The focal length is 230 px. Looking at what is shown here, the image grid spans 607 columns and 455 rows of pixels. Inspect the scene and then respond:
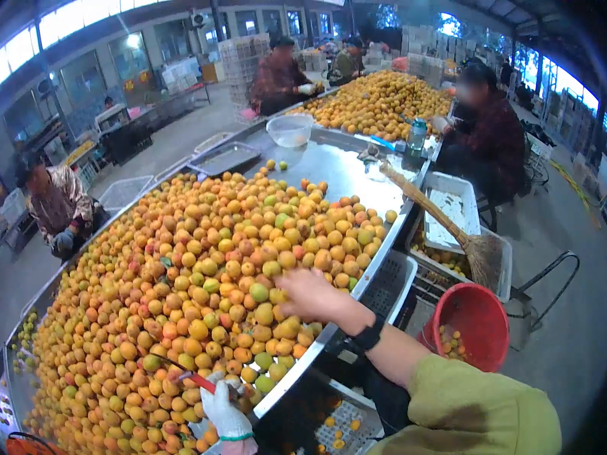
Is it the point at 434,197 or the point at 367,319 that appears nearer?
the point at 367,319

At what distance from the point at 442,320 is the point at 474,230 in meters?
0.862

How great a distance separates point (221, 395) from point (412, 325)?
875 millimetres

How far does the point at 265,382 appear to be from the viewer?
41.9 centimetres

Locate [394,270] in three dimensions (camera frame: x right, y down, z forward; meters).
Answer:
(0.365, 0.168, 0.871)

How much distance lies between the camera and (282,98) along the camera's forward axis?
1.622m

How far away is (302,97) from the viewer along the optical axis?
1.647m

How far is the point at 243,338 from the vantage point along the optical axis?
46.7 cm

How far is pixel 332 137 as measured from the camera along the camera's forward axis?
114.4cm

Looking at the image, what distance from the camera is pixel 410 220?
0.935 m

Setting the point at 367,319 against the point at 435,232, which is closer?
the point at 367,319

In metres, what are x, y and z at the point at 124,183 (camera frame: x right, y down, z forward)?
(-1.491, -0.382, 1.508)

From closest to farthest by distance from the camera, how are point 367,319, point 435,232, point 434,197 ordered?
point 367,319 < point 435,232 < point 434,197

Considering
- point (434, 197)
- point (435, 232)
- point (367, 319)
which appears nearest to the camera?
point (367, 319)

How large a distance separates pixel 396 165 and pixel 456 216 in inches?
14.94

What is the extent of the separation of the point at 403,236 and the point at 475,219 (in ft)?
1.191

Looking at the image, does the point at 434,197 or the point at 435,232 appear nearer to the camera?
the point at 435,232

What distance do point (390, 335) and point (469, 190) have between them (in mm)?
929

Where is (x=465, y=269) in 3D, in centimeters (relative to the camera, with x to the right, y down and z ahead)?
(69.2, 17.1, 79.9)

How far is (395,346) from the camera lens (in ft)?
1.025

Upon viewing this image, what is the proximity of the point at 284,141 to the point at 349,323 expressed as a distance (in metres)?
0.972

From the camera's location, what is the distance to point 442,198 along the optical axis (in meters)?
0.967

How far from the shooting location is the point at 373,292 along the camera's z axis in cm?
104.2
